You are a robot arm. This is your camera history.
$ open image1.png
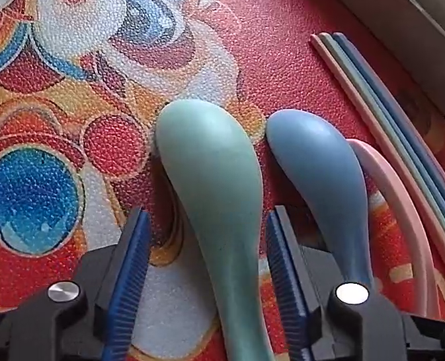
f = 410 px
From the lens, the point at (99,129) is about 5.8 in away.
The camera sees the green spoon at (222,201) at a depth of 5.2 in.
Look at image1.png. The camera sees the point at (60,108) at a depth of 5.7 in.
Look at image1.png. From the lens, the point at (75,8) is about 6.7 in away.
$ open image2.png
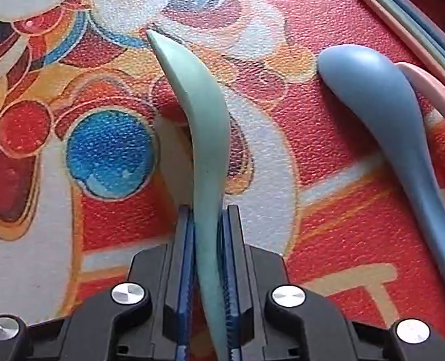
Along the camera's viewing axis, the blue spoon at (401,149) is 5.8 in out.
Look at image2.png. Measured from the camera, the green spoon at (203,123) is 5.0 in away.
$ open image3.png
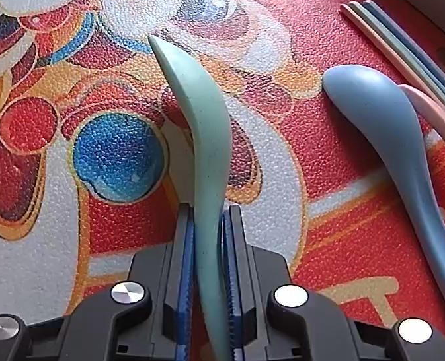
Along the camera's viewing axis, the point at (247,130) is 6.4 in out.
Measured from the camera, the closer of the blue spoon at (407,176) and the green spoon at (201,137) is the green spoon.
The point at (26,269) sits 4.6 in from the camera.
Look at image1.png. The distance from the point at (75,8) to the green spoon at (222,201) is 4.6 in.
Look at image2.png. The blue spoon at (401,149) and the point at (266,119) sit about 2.2 in from each other.
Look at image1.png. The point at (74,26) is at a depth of 6.5 in.
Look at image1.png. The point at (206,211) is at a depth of 5.2 in.
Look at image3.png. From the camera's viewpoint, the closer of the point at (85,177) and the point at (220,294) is the point at (220,294).
